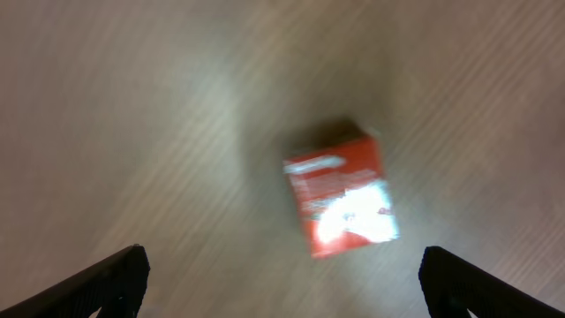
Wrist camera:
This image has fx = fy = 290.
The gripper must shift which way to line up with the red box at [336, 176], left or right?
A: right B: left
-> A
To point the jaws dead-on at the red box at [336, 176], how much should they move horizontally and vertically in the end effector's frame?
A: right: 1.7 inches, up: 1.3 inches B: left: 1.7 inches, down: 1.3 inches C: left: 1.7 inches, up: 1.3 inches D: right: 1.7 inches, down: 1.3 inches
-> D
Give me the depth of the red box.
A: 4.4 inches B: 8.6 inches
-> B
